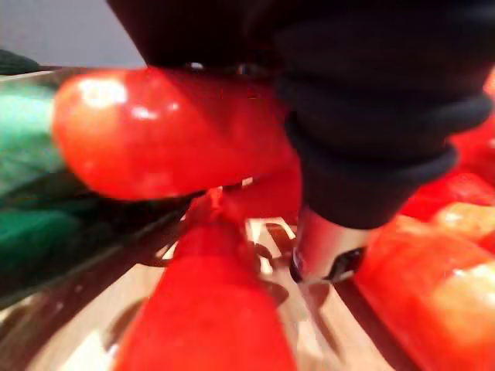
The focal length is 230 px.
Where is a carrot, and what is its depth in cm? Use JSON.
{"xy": [170, 131], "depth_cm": 7.2}
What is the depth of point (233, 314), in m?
0.09
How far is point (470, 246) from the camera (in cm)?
8.1
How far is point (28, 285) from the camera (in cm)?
7.9
